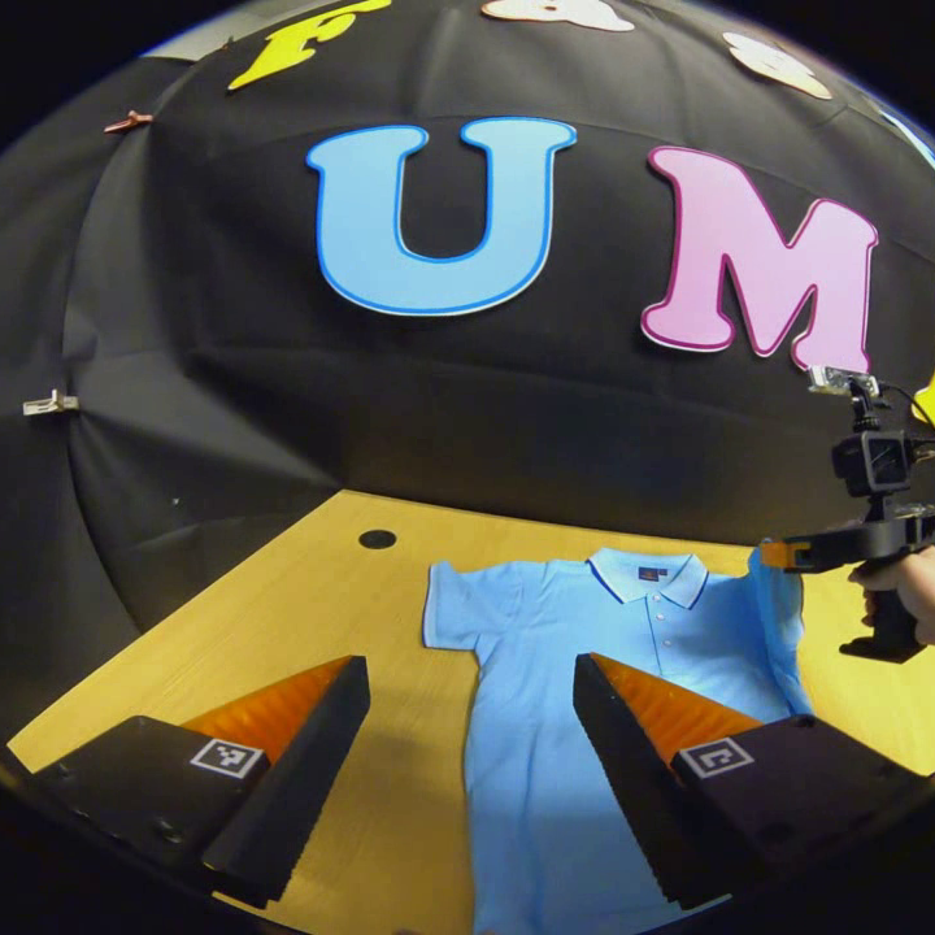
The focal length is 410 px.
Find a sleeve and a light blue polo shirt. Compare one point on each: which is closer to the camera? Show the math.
Sleeve: pixel (477, 599), depth ≈ 43.2 cm
Light blue polo shirt: pixel (696, 625), depth ≈ 37.6 cm
Comparison: 37.6 < 43.2
Closer: light blue polo shirt
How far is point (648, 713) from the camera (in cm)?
9.5
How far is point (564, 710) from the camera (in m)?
0.282
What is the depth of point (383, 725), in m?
0.261
